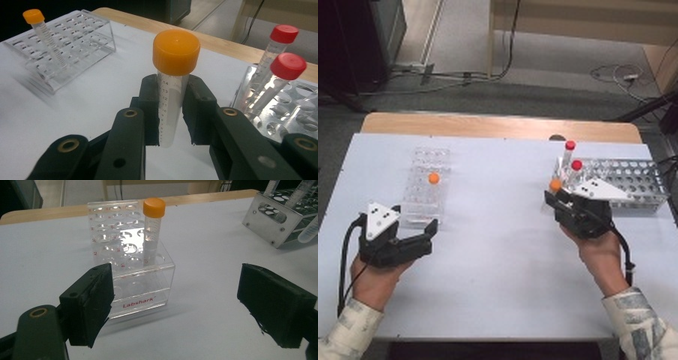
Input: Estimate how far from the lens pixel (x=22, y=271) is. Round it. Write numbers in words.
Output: Twenty-three centimetres.
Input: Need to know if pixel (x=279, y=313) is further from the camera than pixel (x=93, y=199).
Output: Nope.
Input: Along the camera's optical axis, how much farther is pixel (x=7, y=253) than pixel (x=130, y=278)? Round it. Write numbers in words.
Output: Ten centimetres.
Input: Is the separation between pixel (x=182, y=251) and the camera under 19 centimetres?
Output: Nope.
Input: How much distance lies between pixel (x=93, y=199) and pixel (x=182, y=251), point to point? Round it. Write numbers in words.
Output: One hundred ninety-eight centimetres.
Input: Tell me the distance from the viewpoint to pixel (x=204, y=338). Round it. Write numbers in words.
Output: Nineteen centimetres.
